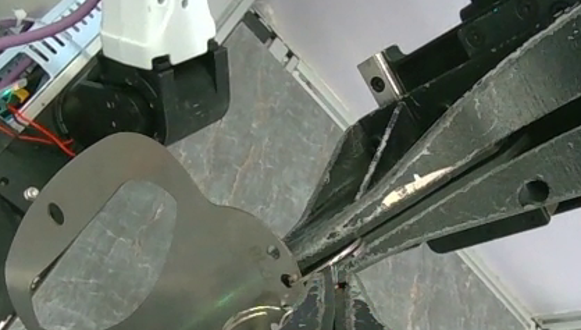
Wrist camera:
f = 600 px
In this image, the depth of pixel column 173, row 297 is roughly 183 millimeters.
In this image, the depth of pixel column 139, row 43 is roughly 396 millimeters.
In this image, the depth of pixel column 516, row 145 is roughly 166 millimeters.
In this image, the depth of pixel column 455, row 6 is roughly 657 millimeters.
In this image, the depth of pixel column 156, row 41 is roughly 395 millimeters.
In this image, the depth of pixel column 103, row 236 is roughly 506 millimeters.
